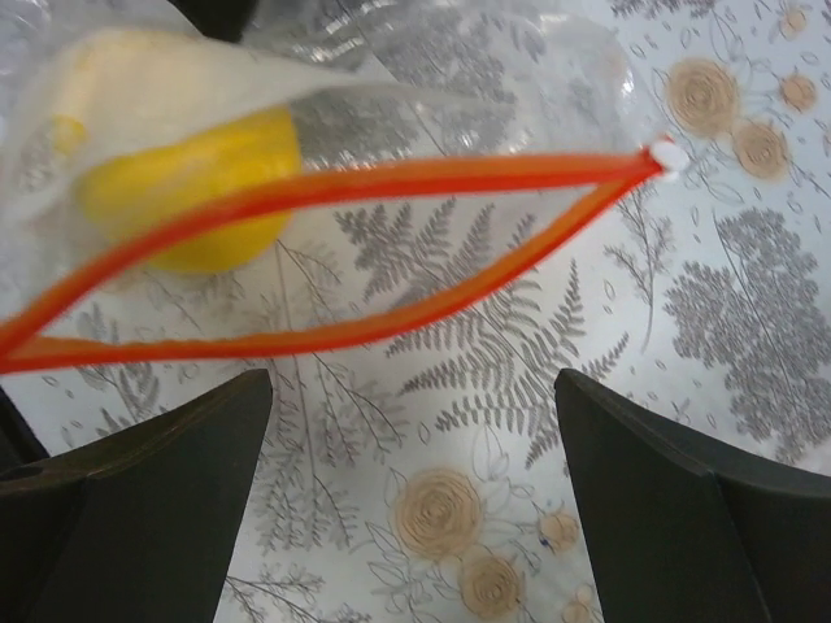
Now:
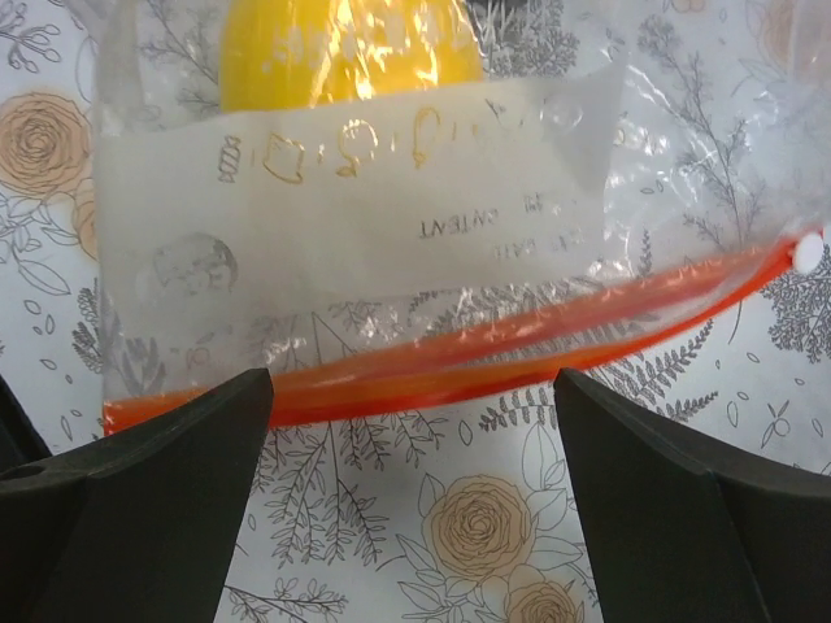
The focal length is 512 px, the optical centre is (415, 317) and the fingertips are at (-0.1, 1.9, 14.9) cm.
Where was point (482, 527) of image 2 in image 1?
[439, 513]
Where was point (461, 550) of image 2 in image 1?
[421, 534]
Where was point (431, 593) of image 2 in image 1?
[396, 571]
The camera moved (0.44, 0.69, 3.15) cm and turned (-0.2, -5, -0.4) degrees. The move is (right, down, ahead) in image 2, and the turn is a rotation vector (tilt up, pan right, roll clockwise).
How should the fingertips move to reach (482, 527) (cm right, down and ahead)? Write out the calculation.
Same point in image 1: (439, 513)
Lens distortion: small
Corrected for the turn = (439, 513) rotated by (0.2, 5, 0.4) degrees = (483, 513)
Shift in y = 513 - 527 = -14 px
Pixels from centre = 513 - 317 = 196 px
Depth = (focal length * move down - pixels from centre * move ahead) / shift = (512 * 0.69 - 196 * 3.15) / (-14) = (353.28 - 617.4) / (-14) = -264.12 / (-14) = 18.9 cm
Right of the camera = (x - centre x) * depth / focal length = (482 - 415) * 18.9 / 512 = 2.5 cm
Down from the camera = (y - centre y) * depth / focal length = (527 - 317) * 18.9 / 512 = 7.8 cm
From the fingertips = (right, down, depth) - fingertips = (2.5, 7.8, 18.9) - (-0.1, 1.9, 14.9) = (2.6, 5.9, 4.0) cm
Between the fingers? no
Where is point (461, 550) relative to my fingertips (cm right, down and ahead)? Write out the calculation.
Same point in image 1: (421, 534)
Lens distortion: small
Corrected for the turn = (421, 534) rotated by (0.2, 5, 0.4) degrees = (464, 533)
Shift in y = 533 - 550 = -17 px
Pixels from centre = 533 - 317 = 216 px
Depth = (focal length * move down - pixels from centre * move ahead) / shift = (512 * 0.69 - 216 * 3.15) / (-17) = (353.28 - 680.4) / (-17) = -327.12 / (-17) = 19.2 cm
Right of the camera = (x - centre x) * depth / focal length = (461 - 415) * 19.2 / 512 = 1.7 cm
Down from the camera = (y - centre y) * depth / focal length = (550 - 317) * 19.2 / 512 = 8.7 cm
From the fingertips = (right, down, depth) - fingertips = (1.7, 8.7, 19.2) - (-0.1, 1.9, 14.9) = (1.8, 6.8, 4.3) cm
Between the fingers? no
